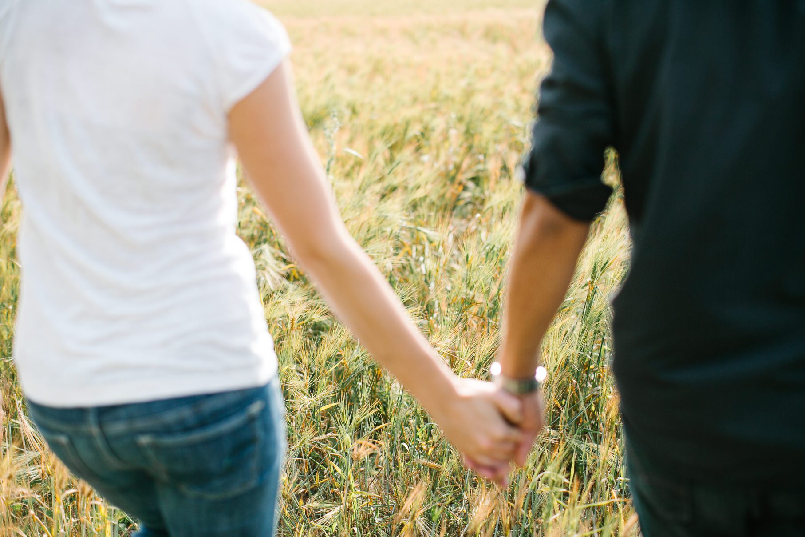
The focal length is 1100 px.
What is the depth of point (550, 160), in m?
1.211
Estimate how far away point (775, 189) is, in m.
1.107
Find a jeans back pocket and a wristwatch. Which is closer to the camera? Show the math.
Jeans back pocket: pixel (211, 455), depth ≈ 119.6 cm
Wristwatch: pixel (518, 382), depth ≈ 142.6 cm
Depths: 119.6 < 142.6
Closer to the camera: jeans back pocket
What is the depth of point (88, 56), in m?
1.110
